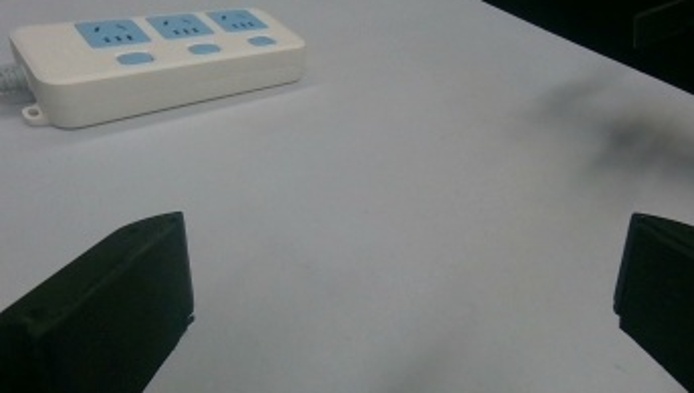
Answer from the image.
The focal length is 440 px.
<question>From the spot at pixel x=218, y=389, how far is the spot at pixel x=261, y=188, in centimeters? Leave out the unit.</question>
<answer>11.1</answer>
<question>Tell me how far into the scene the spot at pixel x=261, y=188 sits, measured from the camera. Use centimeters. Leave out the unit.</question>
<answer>24.1</answer>
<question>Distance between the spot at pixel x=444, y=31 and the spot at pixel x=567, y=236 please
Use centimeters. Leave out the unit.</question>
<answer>29.9</answer>
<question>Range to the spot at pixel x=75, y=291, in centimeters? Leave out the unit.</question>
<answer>6.1</answer>
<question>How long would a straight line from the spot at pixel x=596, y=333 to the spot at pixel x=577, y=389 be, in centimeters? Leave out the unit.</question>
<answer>3.8</answer>
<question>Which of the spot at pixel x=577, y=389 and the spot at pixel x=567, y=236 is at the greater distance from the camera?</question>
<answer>spot at pixel x=567, y=236</answer>
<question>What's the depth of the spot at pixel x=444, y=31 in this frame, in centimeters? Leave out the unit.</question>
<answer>47.6</answer>
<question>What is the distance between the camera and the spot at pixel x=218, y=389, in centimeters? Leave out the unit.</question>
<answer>15.9</answer>
